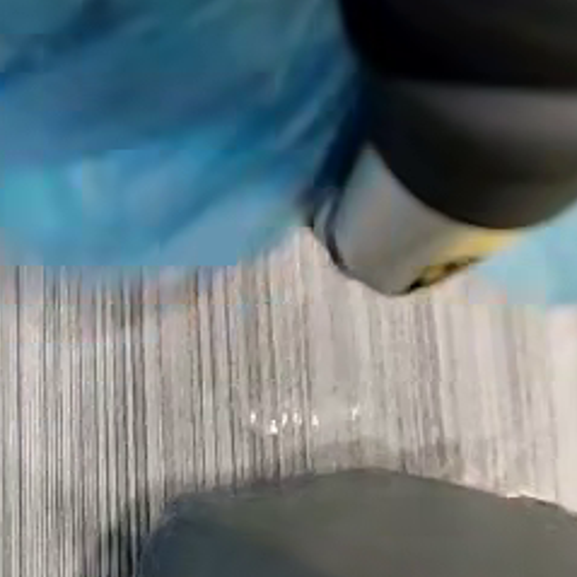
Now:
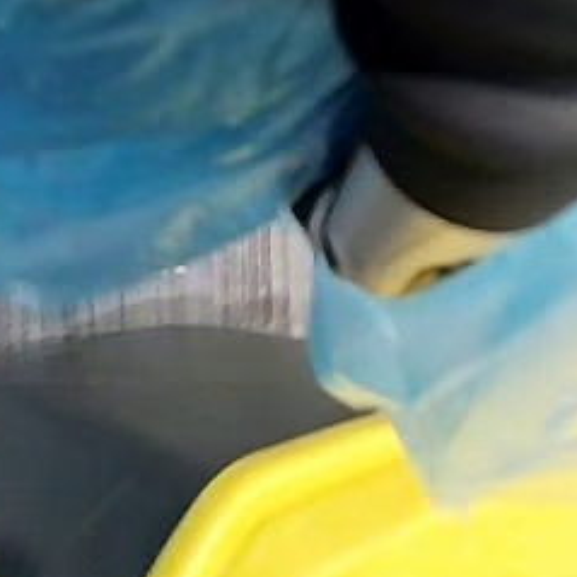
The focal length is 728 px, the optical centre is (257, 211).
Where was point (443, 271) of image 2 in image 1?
on the gripper
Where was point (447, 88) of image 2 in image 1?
on the gripper
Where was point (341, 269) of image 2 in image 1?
on the gripper
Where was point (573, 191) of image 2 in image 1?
on the gripper
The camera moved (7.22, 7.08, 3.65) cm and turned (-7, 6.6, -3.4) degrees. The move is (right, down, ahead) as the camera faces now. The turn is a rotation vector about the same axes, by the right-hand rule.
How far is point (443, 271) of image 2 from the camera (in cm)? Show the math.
In image 1: it moves with the camera, so can't triangulate
Estimated depth ≈ 9.2 cm
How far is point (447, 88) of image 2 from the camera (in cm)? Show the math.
In image 1: it moves with the camera, so can't triangulate
Estimated depth ≈ 6.3 cm
